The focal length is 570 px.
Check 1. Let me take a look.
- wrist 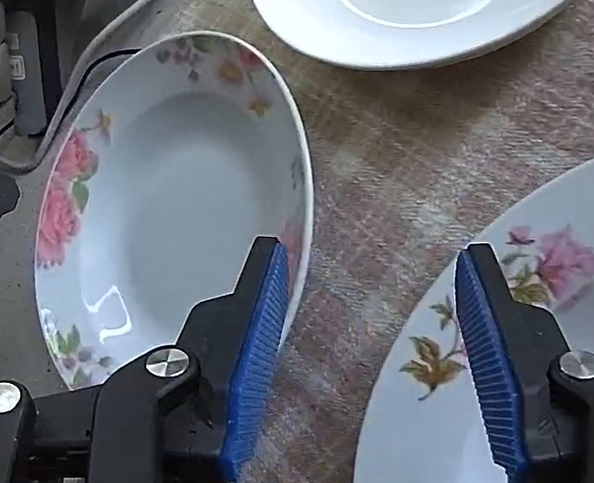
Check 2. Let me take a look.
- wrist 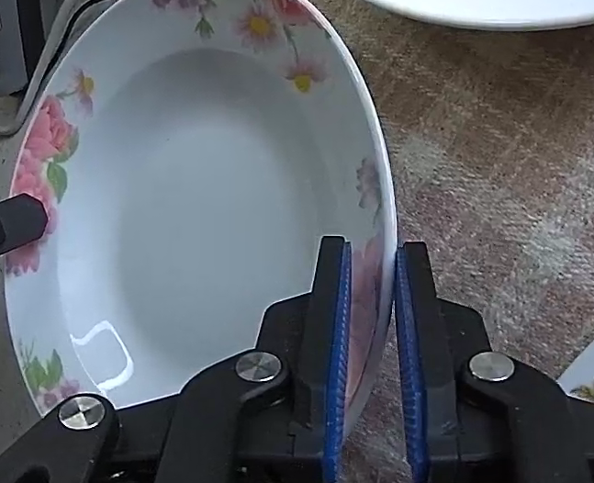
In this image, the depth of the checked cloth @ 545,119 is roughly 14 cm.
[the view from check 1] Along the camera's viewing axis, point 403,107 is 21 cm out.
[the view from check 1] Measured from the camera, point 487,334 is 9 cm away.
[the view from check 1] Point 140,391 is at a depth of 8 cm.
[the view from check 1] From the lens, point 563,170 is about 17 cm away.
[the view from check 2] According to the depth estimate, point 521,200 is 14 cm from the camera.
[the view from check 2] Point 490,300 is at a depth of 14 cm.
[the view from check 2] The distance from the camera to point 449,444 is 7 cm.
